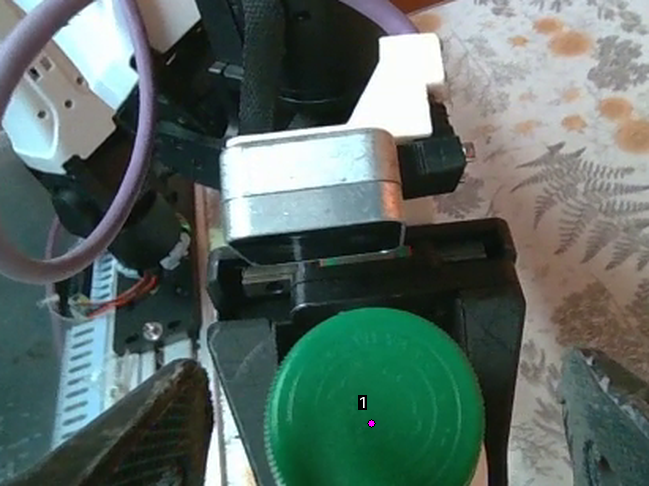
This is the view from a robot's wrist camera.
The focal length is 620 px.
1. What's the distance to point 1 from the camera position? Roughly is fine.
Looks like 11 cm.
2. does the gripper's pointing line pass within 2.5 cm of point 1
yes
